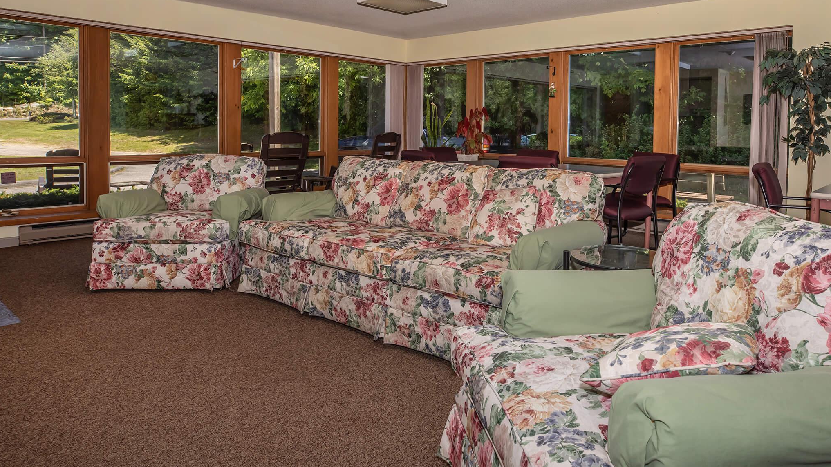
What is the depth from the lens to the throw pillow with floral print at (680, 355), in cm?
128.8
